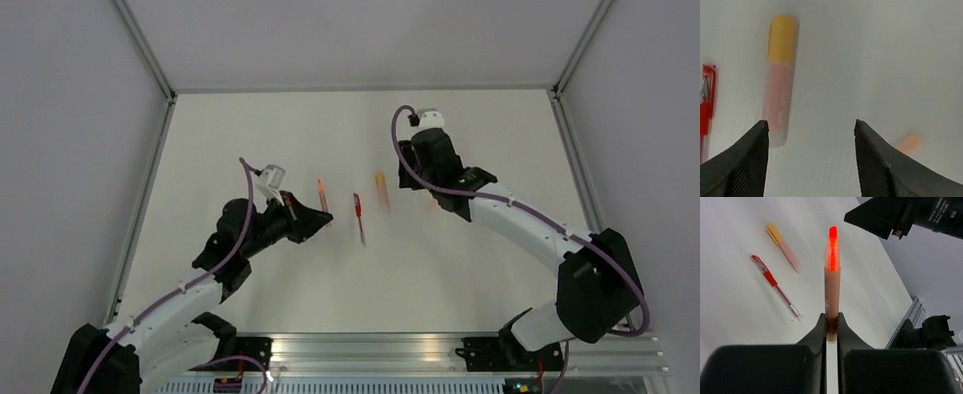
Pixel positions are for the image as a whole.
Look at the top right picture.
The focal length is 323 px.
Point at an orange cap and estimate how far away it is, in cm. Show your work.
Pixel: (782, 39)
Edges: (780, 61), (784, 15)
Apparent span = sqrt((784 - 780)^2 + (61 - 15)^2) = 46 px
Actual span ≈ 4.1 cm
Depth = focal length * actual span / apparent span = 323 * 4.1 / 46 = 28.8 cm
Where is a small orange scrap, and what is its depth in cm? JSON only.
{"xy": [908, 143], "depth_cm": 28.2}
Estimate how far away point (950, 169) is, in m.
0.278
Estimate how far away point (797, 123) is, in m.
0.292
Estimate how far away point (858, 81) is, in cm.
29.0
